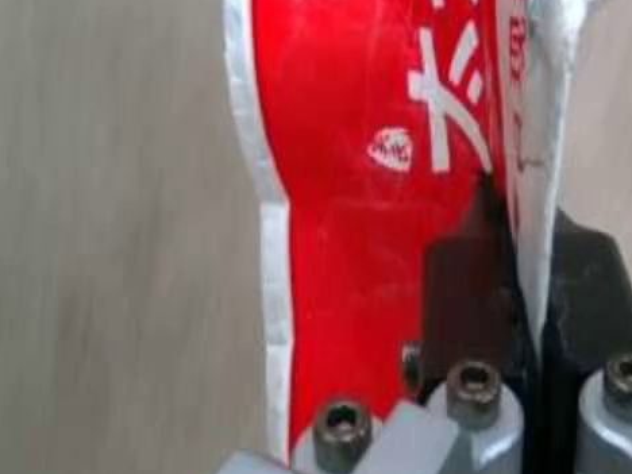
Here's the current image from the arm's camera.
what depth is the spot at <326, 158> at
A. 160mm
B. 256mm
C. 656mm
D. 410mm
A
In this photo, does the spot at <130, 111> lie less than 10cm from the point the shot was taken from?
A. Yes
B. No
B
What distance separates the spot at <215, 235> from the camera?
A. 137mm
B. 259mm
B
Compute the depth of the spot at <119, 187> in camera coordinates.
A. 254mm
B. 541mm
A
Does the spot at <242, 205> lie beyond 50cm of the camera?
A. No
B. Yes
A
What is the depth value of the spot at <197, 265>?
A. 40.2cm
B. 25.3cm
B
